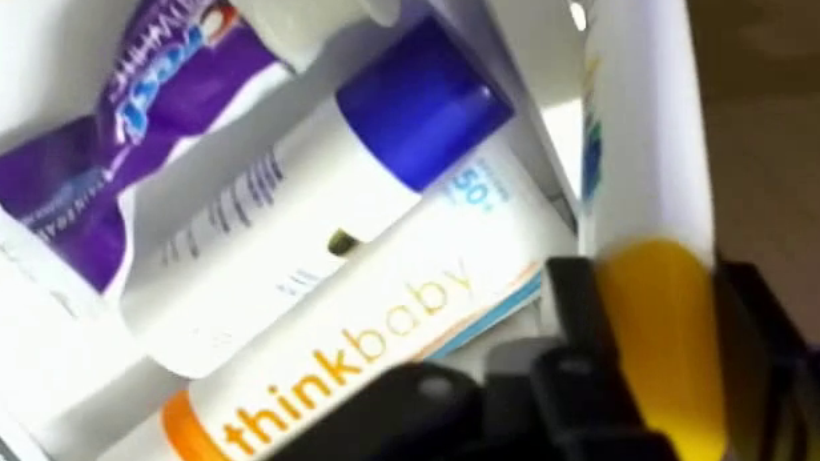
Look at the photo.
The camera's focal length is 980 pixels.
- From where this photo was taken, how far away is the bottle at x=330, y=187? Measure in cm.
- About 25.4 centimetres
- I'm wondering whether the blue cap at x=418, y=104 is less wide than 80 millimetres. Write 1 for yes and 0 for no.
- 1
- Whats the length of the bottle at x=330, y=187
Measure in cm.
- About 11.8 centimetres
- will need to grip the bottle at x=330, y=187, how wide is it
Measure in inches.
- About 1.4 inches
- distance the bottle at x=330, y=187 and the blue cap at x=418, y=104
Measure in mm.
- About 31 millimetres
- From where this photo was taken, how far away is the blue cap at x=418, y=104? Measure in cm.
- About 25.1 centimetres
